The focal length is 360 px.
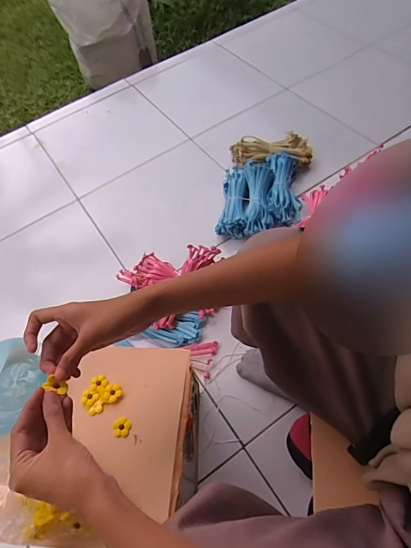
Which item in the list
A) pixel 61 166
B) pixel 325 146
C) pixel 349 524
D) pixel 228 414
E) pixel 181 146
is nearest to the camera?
pixel 349 524

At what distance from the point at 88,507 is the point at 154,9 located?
2139mm

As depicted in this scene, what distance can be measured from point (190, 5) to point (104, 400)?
6.399 feet

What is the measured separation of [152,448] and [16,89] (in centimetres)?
193.1

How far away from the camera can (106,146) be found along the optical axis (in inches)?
53.44

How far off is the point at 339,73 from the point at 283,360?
110.7 cm

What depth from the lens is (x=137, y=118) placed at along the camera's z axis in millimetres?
1268

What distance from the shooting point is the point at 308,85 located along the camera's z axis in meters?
1.13

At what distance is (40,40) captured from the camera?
1.96 meters

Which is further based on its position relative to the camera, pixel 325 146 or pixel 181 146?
pixel 325 146

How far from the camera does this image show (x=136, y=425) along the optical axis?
18.25 inches

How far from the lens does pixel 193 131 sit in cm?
159.2

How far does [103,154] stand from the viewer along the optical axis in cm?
138.5

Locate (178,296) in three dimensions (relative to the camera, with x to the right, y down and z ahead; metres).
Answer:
(-0.029, 0.024, 0.373)

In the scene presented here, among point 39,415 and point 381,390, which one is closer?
point 39,415

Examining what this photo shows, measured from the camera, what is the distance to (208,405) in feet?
2.29

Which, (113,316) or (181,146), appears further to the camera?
(181,146)

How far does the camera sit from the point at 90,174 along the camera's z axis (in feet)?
4.75

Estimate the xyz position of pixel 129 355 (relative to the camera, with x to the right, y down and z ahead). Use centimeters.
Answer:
(-10.7, 11.5, 50.5)

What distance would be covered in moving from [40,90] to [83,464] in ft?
6.28

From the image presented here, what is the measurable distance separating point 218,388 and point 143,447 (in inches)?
11.06

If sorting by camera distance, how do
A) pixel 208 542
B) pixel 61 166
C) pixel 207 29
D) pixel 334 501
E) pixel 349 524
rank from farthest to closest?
pixel 207 29, pixel 61 166, pixel 334 501, pixel 349 524, pixel 208 542

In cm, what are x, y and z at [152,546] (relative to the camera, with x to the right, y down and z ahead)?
(-4.2, 21.4, 28.1)
